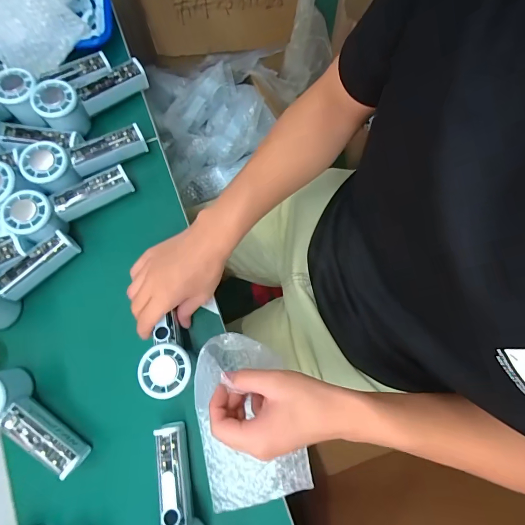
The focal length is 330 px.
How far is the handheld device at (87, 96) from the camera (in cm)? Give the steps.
Opposite edges: (47, 126), (135, 58)
True span ≈ 15.7 cm
Apparent span = √((135 - 47)² + (126 - 58)²) = 111 px
Distance = focal length · true span / apparent span = 330 · 15.7 / 111 = 46.7 cm
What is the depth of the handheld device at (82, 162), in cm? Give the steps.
Opposite edges: (20, 173), (148, 148)
True span ≈ 17.5 cm
Apparent span = √((148 - 20)² + (173 - 148)²) = 130 px
Distance = focal length · true span / apparent span = 330 · 17.5 / 130 = 44.4 cm
